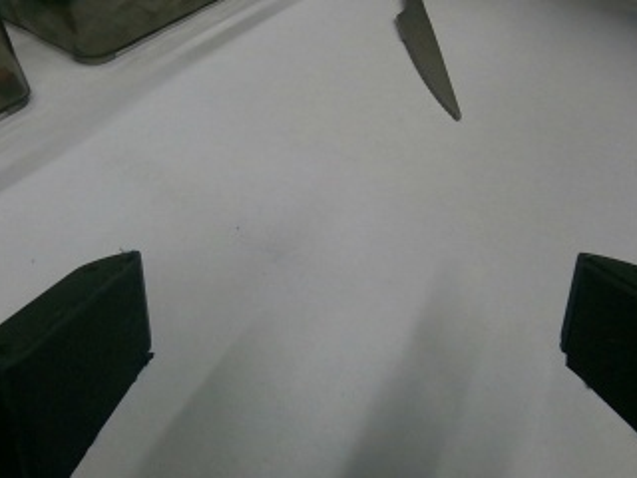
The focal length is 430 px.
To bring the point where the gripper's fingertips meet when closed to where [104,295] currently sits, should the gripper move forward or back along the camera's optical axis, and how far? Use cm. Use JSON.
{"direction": "back", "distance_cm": 4.0}

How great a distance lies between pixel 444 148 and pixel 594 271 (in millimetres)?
128

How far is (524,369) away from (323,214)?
0.274 feet

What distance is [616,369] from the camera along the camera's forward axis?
7.1 cm

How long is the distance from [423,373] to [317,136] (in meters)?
0.11

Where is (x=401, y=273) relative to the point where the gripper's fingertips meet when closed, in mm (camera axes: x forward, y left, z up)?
(36, -19, -6)

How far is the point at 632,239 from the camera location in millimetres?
177

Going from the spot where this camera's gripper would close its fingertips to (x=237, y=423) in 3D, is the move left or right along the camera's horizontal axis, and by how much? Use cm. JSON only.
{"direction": "left", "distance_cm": 3.1}

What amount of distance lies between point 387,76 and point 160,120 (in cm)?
11.7

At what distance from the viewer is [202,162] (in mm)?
166

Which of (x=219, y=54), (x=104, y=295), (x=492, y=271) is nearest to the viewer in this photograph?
(x=104, y=295)

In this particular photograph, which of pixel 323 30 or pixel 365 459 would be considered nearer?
pixel 365 459

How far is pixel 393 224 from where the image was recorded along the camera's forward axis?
162 millimetres

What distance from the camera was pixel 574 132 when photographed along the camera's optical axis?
219 millimetres

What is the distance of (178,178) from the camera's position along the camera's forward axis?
159 mm

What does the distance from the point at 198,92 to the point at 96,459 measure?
148 mm

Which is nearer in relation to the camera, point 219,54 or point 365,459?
point 365,459

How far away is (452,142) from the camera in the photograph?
19.8cm

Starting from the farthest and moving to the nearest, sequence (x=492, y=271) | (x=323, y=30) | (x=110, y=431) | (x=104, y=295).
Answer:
1. (x=323, y=30)
2. (x=492, y=271)
3. (x=110, y=431)
4. (x=104, y=295)

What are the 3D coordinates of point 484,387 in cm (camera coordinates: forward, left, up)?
(12.8, -4.9, -4.4)

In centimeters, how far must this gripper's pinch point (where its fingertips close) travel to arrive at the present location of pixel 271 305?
3.5

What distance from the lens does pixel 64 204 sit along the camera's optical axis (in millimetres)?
144

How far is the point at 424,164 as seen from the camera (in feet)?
0.61

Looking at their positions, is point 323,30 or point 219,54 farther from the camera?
point 323,30

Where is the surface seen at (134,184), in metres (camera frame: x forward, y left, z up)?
(0.154, 0.066, 0.020)

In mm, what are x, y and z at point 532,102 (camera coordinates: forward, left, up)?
(230, -115, 73)
